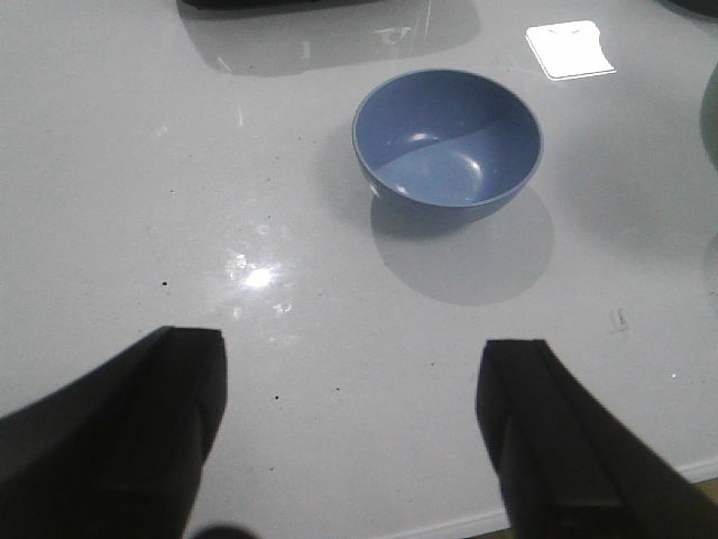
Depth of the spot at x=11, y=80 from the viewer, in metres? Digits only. 0.506
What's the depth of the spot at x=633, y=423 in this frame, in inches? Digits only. 13.2
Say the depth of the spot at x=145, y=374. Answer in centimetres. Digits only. 9.4
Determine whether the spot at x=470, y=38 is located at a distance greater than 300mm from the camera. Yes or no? Yes
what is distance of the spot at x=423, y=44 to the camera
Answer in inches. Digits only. 21.1
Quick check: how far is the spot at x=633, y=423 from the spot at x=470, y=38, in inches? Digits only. 14.8
